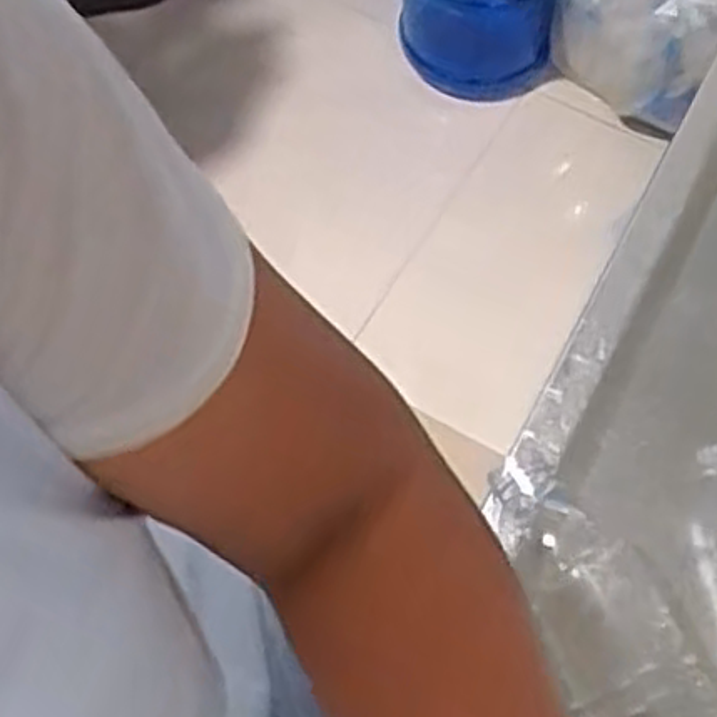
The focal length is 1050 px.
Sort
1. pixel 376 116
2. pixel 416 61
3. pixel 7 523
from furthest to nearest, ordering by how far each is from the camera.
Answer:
pixel 376 116 > pixel 416 61 > pixel 7 523

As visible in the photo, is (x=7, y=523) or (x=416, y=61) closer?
(x=7, y=523)

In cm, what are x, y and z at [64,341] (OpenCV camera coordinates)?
(-6.5, -0.4, 24.0)

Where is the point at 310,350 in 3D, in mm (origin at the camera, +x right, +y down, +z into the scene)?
(-15, -3, 333)

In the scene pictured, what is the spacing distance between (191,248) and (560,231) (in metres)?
1.869

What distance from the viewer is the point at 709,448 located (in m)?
0.540

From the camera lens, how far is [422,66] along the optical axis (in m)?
1.747

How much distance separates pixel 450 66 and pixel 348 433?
1.478 meters

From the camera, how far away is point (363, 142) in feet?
6.672

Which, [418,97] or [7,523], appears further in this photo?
[418,97]

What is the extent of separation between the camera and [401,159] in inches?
79.49

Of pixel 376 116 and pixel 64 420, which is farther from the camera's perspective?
pixel 376 116

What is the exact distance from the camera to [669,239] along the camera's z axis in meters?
0.612

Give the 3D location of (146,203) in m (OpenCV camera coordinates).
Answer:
(-0.049, -0.036, 0.246)

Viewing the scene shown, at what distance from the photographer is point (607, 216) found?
1944 mm

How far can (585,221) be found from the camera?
6.497 ft

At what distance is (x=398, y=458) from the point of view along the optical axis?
1.148 ft

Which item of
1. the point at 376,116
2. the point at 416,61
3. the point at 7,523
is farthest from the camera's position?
the point at 376,116

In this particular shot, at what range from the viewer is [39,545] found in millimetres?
253

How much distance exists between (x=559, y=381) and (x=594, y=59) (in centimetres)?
122.1

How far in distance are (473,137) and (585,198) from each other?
25.4cm

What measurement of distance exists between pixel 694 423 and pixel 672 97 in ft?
3.859

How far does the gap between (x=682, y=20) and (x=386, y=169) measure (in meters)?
0.743
